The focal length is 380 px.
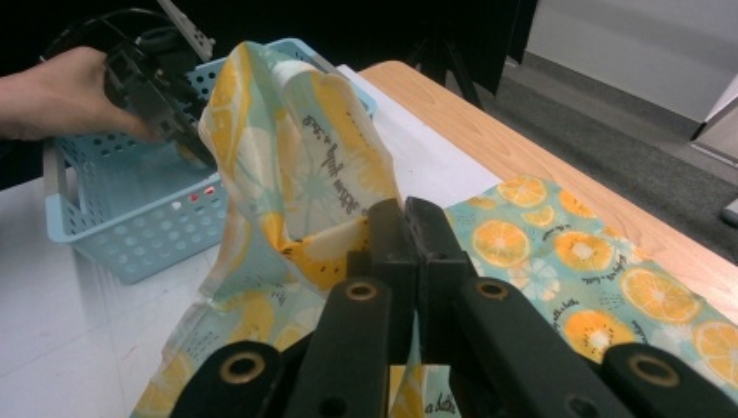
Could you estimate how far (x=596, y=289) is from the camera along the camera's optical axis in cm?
31.0

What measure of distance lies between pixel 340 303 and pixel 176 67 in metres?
0.379

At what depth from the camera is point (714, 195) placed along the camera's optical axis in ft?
3.928

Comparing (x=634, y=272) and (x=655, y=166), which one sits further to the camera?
(x=655, y=166)

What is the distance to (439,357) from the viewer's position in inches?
3.16

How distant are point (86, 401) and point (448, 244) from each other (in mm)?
333

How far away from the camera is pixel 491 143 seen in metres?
0.477

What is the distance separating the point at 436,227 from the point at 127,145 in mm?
485

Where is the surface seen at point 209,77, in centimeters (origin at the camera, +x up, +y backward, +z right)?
(16.0, -46.2, -19.4)

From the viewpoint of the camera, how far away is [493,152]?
0.467m

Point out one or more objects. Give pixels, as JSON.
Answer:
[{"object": "orange-print bag", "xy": [298, 166]}]

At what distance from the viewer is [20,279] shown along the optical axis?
35.8 centimetres

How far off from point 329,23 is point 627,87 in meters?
1.184

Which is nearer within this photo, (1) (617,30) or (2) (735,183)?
(2) (735,183)

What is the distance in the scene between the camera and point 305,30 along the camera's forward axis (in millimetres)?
1125

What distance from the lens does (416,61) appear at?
4.895 ft

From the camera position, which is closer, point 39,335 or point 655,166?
point 39,335

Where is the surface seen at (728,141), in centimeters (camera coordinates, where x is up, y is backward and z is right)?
(23.9, -135.1, 129.3)
